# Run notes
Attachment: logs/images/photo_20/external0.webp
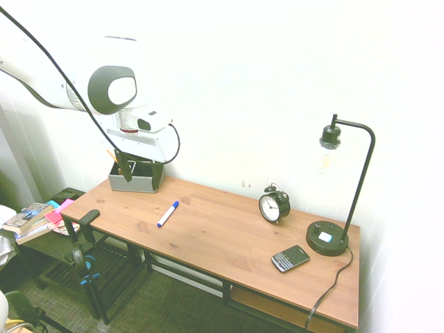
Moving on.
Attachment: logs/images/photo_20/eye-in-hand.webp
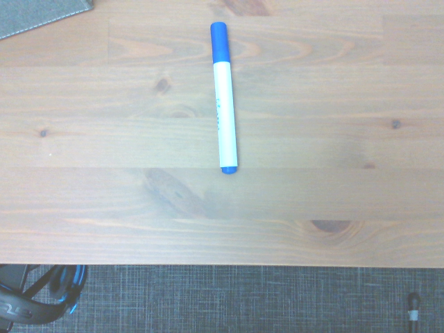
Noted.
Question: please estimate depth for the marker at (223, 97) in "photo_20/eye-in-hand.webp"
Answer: 36.9 cm.

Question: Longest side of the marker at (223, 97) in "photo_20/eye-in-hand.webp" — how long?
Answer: 13.5 cm.

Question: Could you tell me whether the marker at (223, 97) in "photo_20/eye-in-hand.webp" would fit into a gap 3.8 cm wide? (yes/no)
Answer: Yes.

